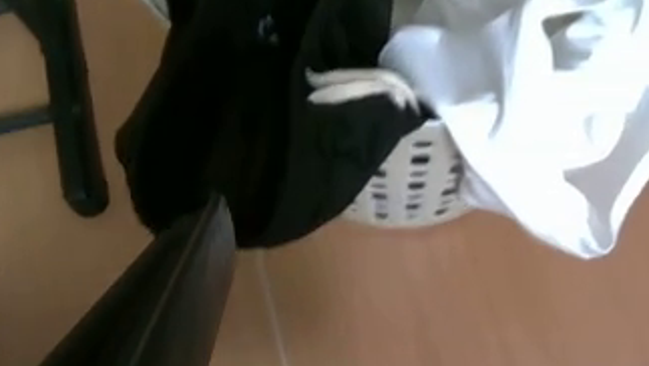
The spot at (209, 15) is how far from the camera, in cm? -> Looks like 37.6 centimetres.
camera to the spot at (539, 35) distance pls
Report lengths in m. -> It's 0.414 metres away.
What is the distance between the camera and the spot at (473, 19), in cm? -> Close to 52.4 centimetres.
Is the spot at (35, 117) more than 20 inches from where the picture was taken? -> Yes.
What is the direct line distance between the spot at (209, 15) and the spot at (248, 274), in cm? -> Looks like 41.9 centimetres.
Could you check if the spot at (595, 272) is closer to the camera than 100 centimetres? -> Yes.
